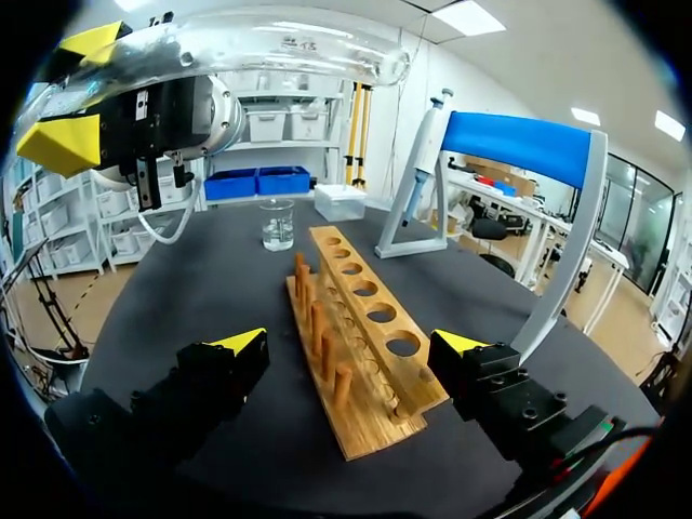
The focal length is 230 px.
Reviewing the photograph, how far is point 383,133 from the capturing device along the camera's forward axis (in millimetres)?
2316

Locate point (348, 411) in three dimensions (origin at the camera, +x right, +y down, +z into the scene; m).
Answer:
(-0.002, 0.123, 0.146)

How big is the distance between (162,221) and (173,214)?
0.439 feet

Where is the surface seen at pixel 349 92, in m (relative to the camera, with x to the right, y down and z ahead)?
(-0.007, -1.296, 1.517)

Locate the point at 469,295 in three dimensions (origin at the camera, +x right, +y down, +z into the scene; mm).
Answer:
(184, 66, 314)

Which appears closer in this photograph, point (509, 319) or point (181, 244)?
point (509, 319)

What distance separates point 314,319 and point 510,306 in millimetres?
304

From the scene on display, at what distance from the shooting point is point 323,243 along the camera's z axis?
0.805 ft

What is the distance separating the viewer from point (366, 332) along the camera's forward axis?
0.139m

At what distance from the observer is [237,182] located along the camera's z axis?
4.903ft

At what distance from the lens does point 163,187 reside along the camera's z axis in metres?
1.315

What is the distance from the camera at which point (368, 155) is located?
237.7cm

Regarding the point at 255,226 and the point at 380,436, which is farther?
the point at 255,226

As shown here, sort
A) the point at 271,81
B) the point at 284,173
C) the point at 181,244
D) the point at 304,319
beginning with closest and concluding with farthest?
the point at 304,319 < the point at 181,244 < the point at 271,81 < the point at 284,173

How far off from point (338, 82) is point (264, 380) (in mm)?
1964

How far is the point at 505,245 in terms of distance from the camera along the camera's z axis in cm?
257.2

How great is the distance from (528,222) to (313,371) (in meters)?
4.228

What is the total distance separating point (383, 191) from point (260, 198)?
5.011 ft

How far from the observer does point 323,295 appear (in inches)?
10.95

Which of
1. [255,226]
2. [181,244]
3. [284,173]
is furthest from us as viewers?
[284,173]

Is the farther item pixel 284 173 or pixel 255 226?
pixel 284 173

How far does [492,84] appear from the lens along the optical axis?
8.134 feet

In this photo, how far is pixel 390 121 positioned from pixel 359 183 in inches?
38.31
